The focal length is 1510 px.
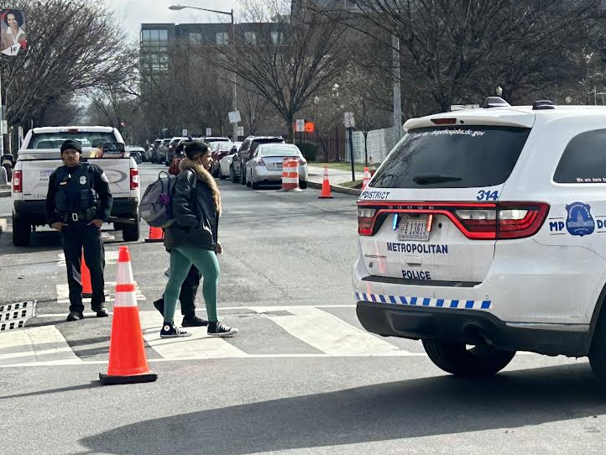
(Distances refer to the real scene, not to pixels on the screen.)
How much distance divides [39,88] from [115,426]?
60.3 metres

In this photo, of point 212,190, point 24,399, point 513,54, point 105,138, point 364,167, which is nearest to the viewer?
point 24,399

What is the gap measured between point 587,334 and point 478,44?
109ft

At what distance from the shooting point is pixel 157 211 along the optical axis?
13.9 m

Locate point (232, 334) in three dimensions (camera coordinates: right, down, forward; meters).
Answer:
(-0.63, 0.96, 13.83)

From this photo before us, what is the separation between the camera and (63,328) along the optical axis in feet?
49.2

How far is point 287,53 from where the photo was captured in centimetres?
7567

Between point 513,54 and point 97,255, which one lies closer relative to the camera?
point 97,255

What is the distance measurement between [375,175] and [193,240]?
4103 mm

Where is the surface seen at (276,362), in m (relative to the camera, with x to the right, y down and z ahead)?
(-0.20, 1.04, 11.90)

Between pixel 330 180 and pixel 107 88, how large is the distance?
2834cm

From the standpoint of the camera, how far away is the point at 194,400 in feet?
33.0

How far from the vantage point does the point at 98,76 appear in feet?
242

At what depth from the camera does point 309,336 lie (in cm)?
1362

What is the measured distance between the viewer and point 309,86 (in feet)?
256

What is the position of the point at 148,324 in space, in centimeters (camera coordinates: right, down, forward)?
(-150, 94, 1501)

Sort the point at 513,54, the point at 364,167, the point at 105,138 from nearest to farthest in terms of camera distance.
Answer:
1. the point at 105,138
2. the point at 513,54
3. the point at 364,167

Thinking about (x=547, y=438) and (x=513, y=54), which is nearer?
(x=547, y=438)

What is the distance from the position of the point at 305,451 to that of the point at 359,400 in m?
1.73

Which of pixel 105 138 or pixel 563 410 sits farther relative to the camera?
pixel 105 138

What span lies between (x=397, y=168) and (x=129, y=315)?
2472mm

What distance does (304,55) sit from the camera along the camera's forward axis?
75432 millimetres

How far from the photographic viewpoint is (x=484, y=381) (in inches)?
409
